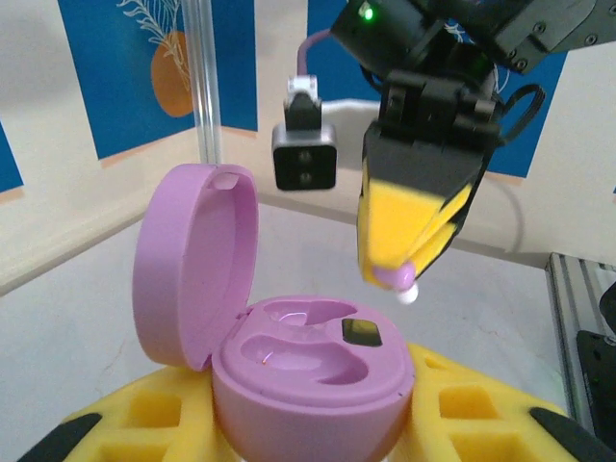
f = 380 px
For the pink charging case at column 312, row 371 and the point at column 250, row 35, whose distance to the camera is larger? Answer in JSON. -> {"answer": "point at column 250, row 35"}
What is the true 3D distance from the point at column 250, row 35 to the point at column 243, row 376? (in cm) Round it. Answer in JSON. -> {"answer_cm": 78}
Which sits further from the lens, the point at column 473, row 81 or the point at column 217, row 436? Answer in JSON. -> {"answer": "point at column 473, row 81"}
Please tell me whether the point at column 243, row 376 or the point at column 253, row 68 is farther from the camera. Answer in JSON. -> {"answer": "point at column 253, row 68"}
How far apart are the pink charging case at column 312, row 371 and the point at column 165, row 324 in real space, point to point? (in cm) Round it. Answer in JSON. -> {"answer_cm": 3}
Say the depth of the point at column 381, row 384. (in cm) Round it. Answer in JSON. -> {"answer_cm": 6}
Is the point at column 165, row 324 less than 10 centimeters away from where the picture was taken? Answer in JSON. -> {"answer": true}
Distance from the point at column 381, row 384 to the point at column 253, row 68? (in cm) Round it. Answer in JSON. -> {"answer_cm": 79}
